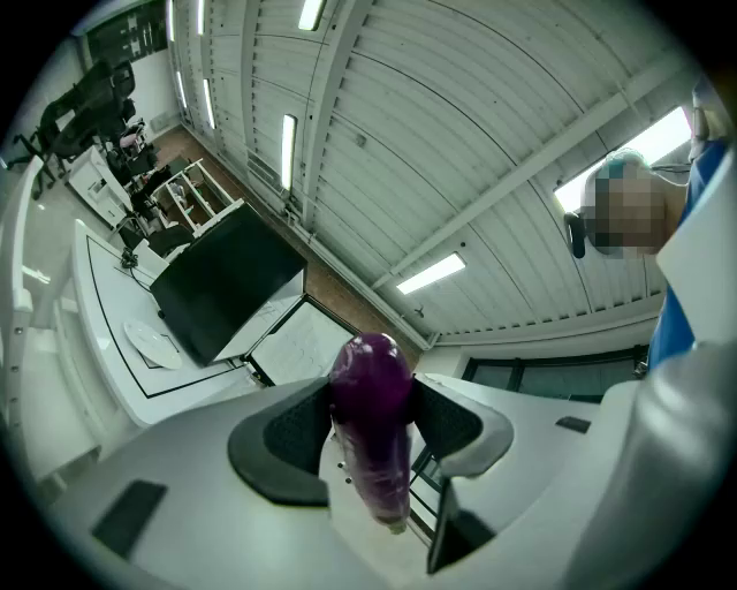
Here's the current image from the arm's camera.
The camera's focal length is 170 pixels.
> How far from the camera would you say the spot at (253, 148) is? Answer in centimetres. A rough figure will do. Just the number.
252
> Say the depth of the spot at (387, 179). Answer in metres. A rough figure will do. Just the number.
1.83
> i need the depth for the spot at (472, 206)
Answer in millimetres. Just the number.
1346
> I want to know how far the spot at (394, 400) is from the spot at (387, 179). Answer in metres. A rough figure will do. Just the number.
2.24
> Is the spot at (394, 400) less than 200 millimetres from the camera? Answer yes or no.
yes
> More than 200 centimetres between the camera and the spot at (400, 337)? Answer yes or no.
yes
